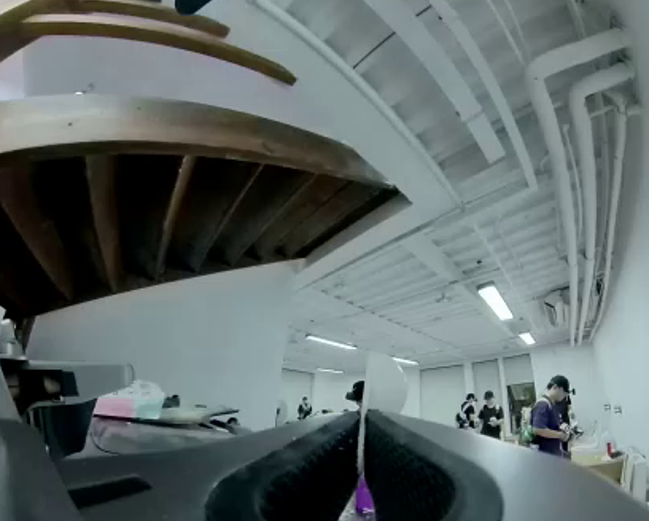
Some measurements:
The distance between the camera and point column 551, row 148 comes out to 0.8 m.
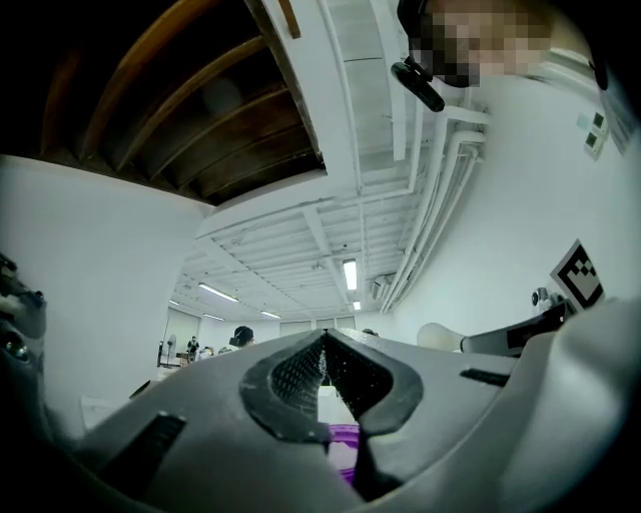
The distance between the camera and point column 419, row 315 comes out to 2.9 m.
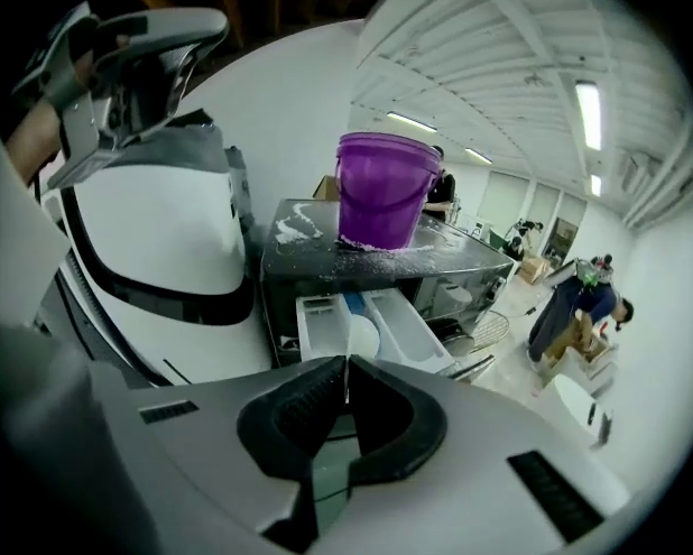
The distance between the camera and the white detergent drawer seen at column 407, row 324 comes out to 0.2 m.
